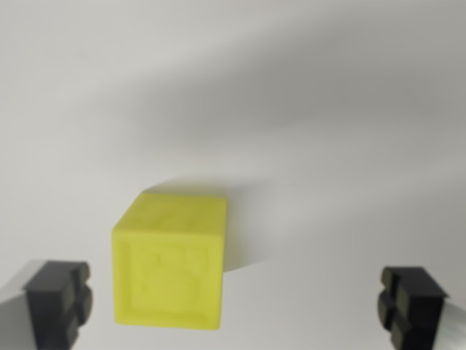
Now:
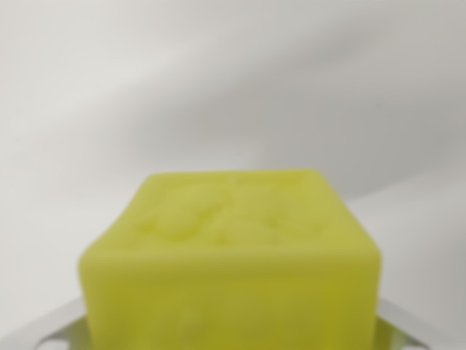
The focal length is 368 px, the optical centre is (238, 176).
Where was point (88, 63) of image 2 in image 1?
[65, 135]
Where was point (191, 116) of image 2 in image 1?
[146, 181]
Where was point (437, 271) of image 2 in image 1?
[338, 316]
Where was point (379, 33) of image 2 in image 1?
[296, 133]
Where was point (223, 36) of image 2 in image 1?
[175, 124]
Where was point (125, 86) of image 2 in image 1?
[94, 154]
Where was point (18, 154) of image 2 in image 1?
[4, 199]
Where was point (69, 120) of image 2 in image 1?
[47, 177]
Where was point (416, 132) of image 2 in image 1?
[323, 208]
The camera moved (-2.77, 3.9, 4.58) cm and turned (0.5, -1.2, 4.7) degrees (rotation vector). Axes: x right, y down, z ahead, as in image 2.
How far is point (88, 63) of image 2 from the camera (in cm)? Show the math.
Match in image 1: (65, 135)
Lens distortion: small
Corrected for the turn = (65, 135) rotated by (-0.5, 1.2, -4.7) degrees = (72, 152)
Shift in y = 152 - 63 = 89 px
Pixels from centre = 152 - 176 = -24 px
Depth = (focal length * move down - pixels from centre * move ahead) / shift = (368 * 3.9 - (-24) * 4.58) / 89 = (1435.2 - (-109.92)) / 89 = 1545.12 / 89 = 17.4 cm
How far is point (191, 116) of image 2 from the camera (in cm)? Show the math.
Match in image 1: (146, 181)
Lens distortion: small
Corrected for the turn = (146, 181) rotated by (-0.5, 1.2, -4.7) degrees = (155, 191)
Shift in y = 191 - 116 = 75 px
Pixels from centre = 191 - 176 = 15 px
Depth = (focal length * move down - pixels from centre * move ahead) / shift = (368 * 3.9 - 15 * 4.58) / 75 = (1435.2 - 68.7) / 75 = 1366.5 / 75 = 18.2 cm
